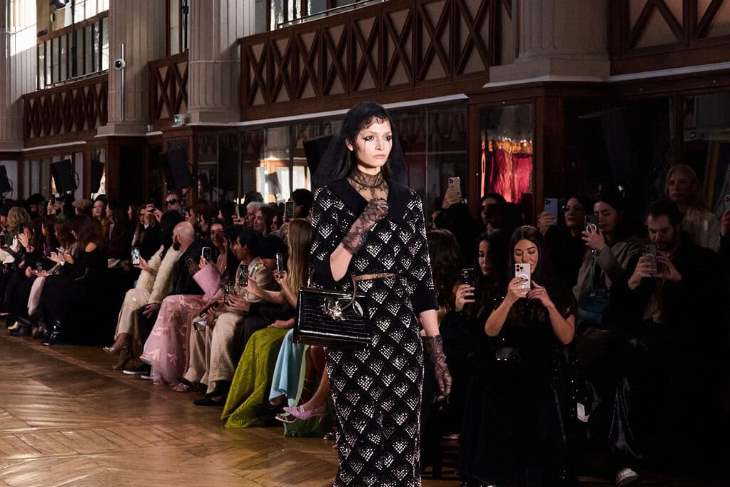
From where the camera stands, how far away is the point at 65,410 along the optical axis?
9.22m

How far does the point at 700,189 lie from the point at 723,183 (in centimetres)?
158

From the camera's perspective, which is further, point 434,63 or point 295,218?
point 434,63

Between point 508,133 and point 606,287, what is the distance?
320 centimetres

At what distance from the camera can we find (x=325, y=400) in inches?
314

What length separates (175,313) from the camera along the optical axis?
34.1ft

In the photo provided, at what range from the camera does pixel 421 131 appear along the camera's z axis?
13505 mm

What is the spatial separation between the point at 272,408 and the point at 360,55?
687 cm

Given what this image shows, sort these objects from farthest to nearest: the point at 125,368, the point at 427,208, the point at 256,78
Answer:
the point at 256,78
the point at 427,208
the point at 125,368

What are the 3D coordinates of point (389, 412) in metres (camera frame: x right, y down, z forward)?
(0.08, 0.55, 4.42)

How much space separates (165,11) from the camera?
65.4ft

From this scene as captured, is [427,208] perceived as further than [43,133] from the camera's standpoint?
No

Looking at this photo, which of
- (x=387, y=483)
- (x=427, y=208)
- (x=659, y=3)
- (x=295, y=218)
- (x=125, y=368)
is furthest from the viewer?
(x=427, y=208)

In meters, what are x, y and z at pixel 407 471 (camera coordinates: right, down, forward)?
(0.14, 0.75, 4.43)

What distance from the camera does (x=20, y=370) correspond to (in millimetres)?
11431

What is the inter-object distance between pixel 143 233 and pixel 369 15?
349cm

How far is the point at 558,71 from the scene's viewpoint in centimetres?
998

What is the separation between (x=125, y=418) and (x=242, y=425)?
893 millimetres

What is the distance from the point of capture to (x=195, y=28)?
1735cm

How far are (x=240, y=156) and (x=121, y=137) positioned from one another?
2995 mm

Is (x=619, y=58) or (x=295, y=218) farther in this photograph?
(x=619, y=58)

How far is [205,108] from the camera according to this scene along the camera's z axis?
56.8 feet

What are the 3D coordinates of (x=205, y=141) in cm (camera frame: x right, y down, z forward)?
(-207, -132, 1761)
